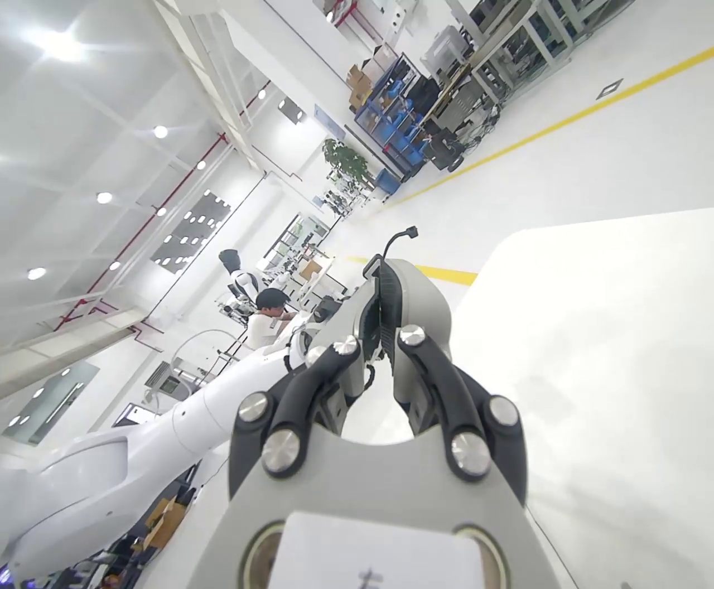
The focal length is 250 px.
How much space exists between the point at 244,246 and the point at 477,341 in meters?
6.960

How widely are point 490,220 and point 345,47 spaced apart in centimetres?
457.8

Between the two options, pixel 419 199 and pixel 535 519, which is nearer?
pixel 535 519

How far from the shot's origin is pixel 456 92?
3.514 metres

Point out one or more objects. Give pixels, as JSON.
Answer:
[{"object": "zip tie", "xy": [410, 231]}]

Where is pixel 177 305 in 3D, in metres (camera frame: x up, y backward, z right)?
(-0.725, -6.017, -4.878)

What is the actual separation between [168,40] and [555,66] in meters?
5.561

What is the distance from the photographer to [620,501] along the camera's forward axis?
201mm

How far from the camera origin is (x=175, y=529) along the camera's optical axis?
3.089m

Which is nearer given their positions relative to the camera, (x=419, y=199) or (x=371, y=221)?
(x=419, y=199)

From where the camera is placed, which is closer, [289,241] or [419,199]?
[419,199]

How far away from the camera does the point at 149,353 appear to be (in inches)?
221.87

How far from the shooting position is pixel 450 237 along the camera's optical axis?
7.620 feet

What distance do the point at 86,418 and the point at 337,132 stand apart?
717.5 centimetres

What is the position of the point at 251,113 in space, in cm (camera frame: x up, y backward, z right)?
(389.1, -596.0, -306.1)

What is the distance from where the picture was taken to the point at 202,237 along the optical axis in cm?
617.7

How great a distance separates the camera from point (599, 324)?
294 millimetres

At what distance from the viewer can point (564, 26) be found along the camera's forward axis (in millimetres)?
2653
